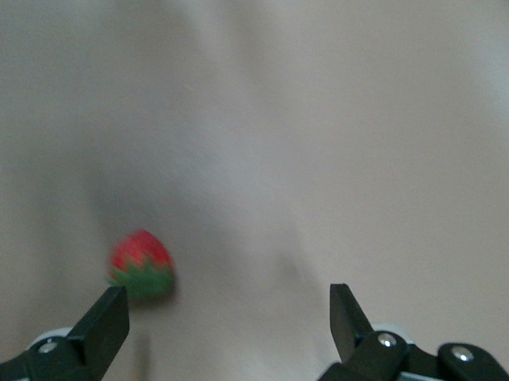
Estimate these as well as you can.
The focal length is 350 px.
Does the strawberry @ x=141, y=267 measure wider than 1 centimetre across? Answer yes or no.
Yes.
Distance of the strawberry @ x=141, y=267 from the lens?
Maybe 17.8 centimetres.
